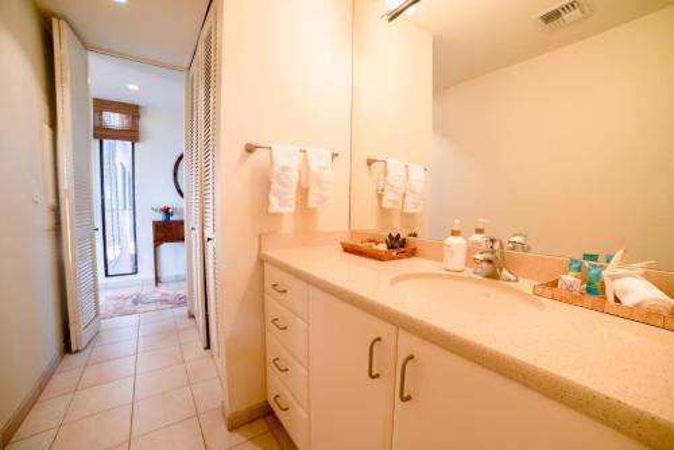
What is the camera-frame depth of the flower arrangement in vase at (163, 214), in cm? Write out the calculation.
Edge pixels: (152, 210), (172, 210)
True span parallel to the image plane ≈ 26.8 cm
Span in the image = 172 − 152 = 20 px
Focal length ≈ 270 px
Distance from the camera = focal length × true span / span in the image = 270 × 26.8 / 20 = 361.8 cm
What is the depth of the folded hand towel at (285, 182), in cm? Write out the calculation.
Edge pixels: (285, 144), (283, 213)
True span parallel to the image plane ≈ 31.3 cm
Span in the image = √((285 − 283)² + (213 − 144)²) = 69 px
Distance from the camera = focal length × true span / span in the image = 270 × 31.3 / 69 = 122.5 cm
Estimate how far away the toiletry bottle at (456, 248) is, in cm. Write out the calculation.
Edge pixels: (456, 219), (455, 271)
True span parallel to the image plane ≈ 19.1 cm
Span in the image = √((456 − 455)² + (271 − 219)²) = 52 px
Distance from the camera = focal length × true span / span in the image = 270 × 19.1 / 52 = 99.2 cm
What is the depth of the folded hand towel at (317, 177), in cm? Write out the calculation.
Edge pixels: (318, 148), (318, 208)
True span parallel to the image plane ≈ 29.4 cm
Span in the image = 208 − 148 = 60 px
Distance from the camera = focal length × true span / span in the image = 270 × 29.4 / 60 = 132.3 cm
